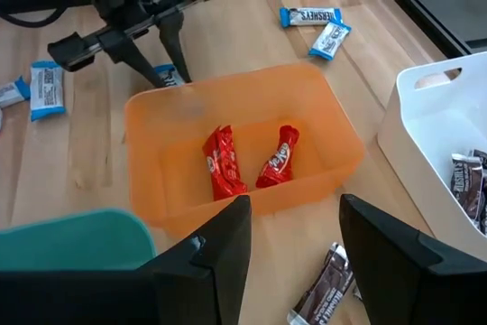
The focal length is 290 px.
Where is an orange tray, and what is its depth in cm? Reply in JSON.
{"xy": [261, 99], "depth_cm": 31.0}
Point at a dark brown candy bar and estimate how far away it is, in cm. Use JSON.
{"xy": [311, 312], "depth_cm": 22.2}
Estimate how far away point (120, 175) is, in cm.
29.1
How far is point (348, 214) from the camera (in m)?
0.099
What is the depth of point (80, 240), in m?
0.201
